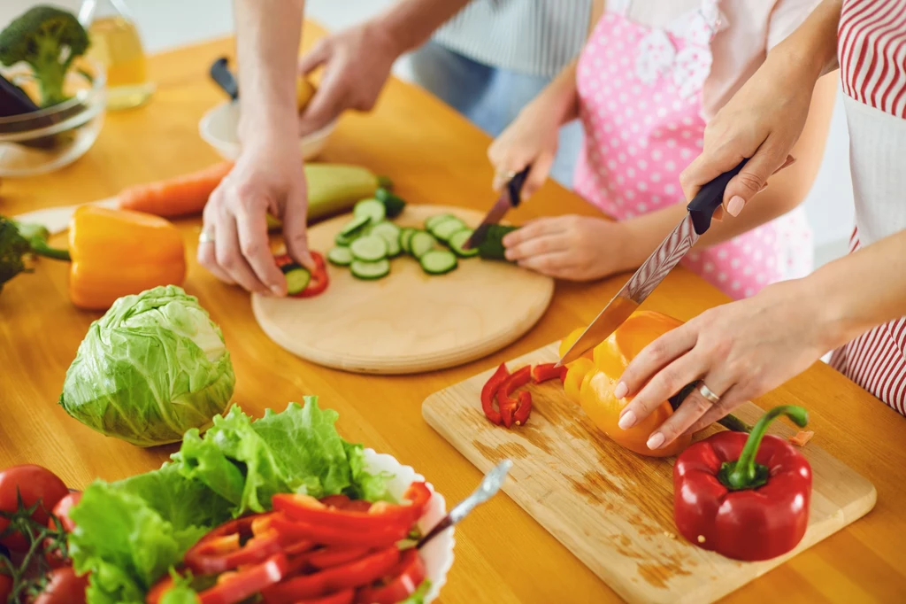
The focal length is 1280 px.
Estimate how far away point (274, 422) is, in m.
0.818
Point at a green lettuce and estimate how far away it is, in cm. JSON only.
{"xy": [211, 495], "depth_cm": 77.4}
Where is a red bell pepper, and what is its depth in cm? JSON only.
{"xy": [744, 491], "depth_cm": 79.1}
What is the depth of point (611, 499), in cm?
84.3
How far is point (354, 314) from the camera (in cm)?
104.0
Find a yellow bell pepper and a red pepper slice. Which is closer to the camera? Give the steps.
Yellow bell pepper: pixel (608, 377), depth ≈ 88.0 cm
Red pepper slice: pixel (333, 577), depth ≈ 70.9 cm
Depths: 70.9 < 88.0
Closer to the camera: red pepper slice
